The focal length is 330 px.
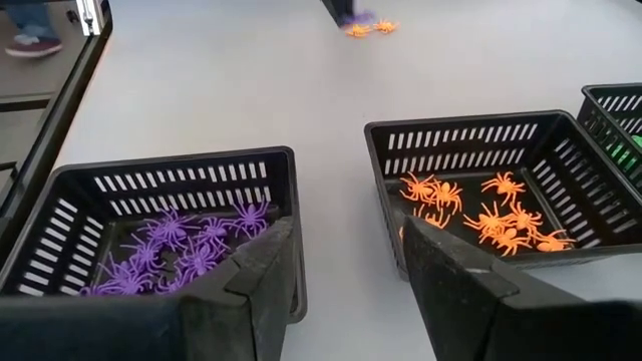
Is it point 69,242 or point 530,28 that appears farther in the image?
point 530,28

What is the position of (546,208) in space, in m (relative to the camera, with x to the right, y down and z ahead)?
(0.175, 0.021, 0.250)

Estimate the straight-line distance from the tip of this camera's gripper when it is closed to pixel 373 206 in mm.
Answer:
152

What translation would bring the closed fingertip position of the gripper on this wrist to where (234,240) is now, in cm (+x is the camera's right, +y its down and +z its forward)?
(-7.2, 2.4, 12.3)

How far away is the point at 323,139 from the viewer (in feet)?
0.989

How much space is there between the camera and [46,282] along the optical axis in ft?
0.621

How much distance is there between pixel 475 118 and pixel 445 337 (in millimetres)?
199

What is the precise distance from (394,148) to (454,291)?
7.20 inches

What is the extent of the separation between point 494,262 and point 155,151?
0.967ft

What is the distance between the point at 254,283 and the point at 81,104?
374 mm

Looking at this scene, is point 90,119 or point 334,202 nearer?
point 334,202

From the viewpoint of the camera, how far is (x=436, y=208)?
0.820ft

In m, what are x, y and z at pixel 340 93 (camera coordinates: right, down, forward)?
(0.021, -0.091, 0.341)

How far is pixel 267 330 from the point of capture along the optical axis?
6.7 cm

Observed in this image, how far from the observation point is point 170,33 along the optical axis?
1.370 feet

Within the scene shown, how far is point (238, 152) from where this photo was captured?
0.718 feet

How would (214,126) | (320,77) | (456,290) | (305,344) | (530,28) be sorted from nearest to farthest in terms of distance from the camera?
(456,290) → (305,344) → (214,126) → (320,77) → (530,28)

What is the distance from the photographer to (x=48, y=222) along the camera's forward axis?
198 millimetres

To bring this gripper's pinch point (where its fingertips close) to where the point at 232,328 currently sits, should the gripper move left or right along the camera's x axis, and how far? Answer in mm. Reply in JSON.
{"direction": "left", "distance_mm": 23}

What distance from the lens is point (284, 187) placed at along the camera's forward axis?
0.231 m

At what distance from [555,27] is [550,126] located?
10.32 inches

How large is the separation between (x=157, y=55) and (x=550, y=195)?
1.404 ft

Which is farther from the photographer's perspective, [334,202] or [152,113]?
[152,113]

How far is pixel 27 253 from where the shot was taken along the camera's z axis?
182 millimetres

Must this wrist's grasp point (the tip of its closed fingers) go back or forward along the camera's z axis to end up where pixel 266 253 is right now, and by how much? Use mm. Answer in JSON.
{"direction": "back", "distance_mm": 33}

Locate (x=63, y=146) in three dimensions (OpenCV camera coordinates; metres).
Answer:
(-0.238, -0.032, 0.299)

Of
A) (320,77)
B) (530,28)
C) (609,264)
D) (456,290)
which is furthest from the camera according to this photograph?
(530,28)
